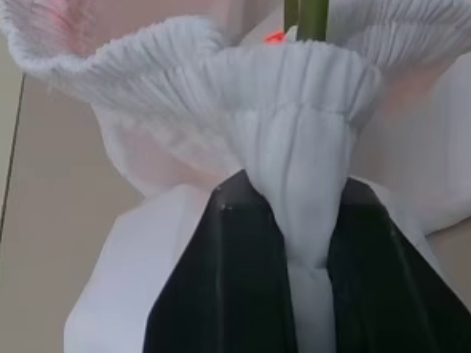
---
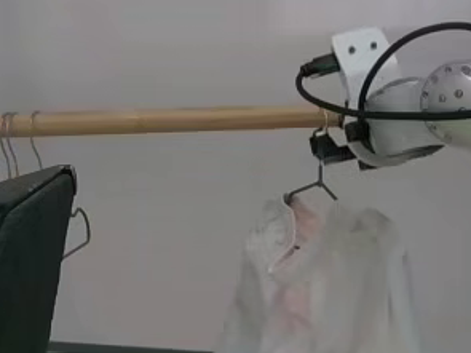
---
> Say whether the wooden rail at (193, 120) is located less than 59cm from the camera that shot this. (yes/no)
No
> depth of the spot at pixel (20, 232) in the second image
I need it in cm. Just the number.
7.8
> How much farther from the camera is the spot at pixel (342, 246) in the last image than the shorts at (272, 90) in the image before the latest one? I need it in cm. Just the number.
59.2
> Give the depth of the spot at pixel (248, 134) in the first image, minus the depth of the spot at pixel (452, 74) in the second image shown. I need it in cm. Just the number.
-33.9
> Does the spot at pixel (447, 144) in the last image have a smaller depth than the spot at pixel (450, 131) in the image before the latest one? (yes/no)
No
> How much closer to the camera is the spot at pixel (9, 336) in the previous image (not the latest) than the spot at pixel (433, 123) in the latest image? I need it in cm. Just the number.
13.1
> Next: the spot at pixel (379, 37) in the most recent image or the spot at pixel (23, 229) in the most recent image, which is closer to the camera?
spot at pixel (23, 229) in the most recent image
